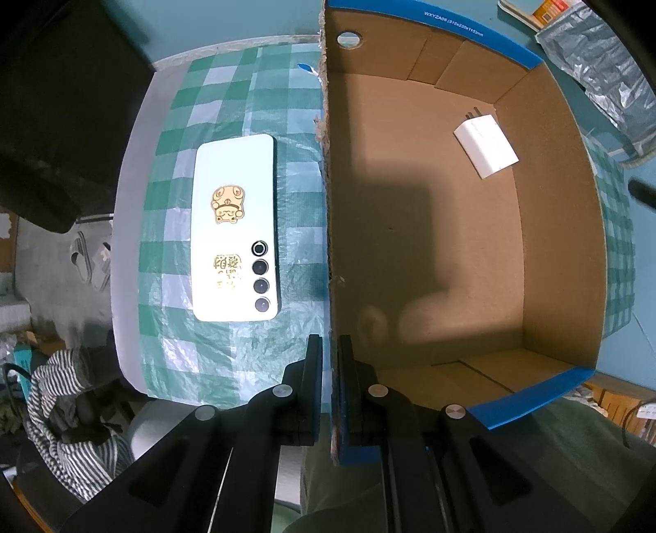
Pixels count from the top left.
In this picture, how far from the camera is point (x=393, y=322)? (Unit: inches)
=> Its depth is about 8.1 in.
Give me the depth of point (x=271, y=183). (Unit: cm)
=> 19.7 cm, roughly.
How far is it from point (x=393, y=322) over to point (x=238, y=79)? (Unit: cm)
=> approx 29.4 cm
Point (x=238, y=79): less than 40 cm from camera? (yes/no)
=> Yes.
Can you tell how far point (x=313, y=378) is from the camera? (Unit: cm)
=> Approximately 9.0 cm.
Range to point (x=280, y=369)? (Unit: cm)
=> I'd say 20.2 cm.
